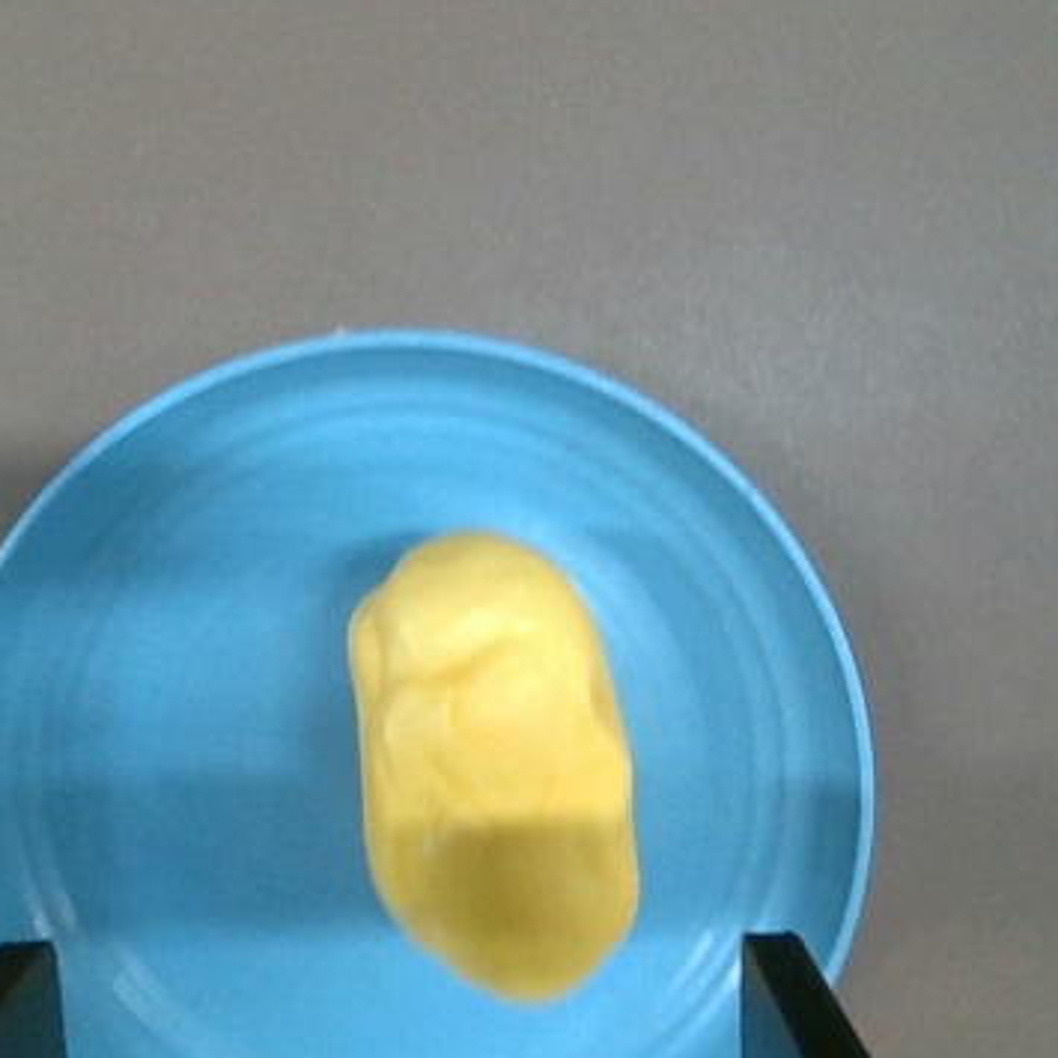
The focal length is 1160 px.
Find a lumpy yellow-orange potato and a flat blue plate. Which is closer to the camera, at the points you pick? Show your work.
Lumpy yellow-orange potato: pixel (496, 761), depth: about 21.1 cm
Flat blue plate: pixel (144, 716), depth: about 25.5 cm
Depths: 21.1 < 25.5
Closer: lumpy yellow-orange potato
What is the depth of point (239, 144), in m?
0.254
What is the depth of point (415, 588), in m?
0.216
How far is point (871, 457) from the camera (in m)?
0.259
